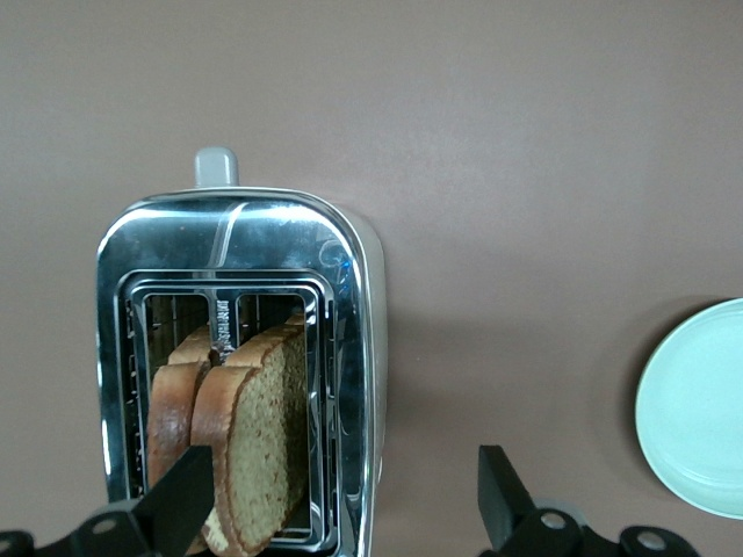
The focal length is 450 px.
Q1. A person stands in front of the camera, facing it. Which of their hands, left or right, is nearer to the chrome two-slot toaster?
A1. Right

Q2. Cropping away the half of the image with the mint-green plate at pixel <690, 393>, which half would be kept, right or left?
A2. Left

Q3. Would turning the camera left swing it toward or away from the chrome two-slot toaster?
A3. Toward

